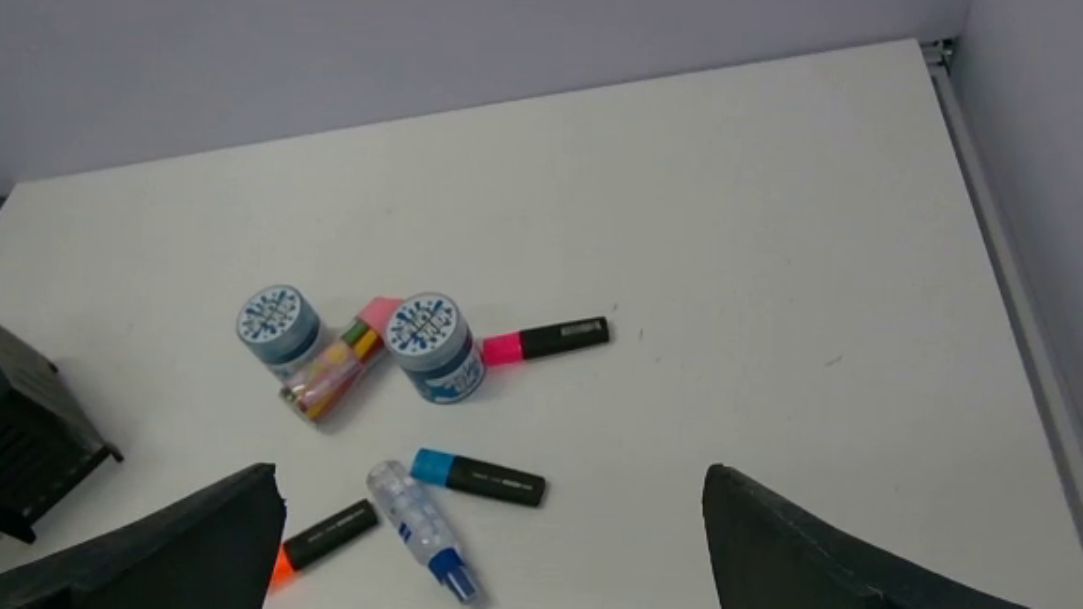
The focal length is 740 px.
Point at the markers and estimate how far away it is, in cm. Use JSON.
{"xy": [480, 478], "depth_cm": 55.1}
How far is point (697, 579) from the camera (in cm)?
48.8
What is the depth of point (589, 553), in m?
0.516
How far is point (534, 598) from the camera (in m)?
0.509
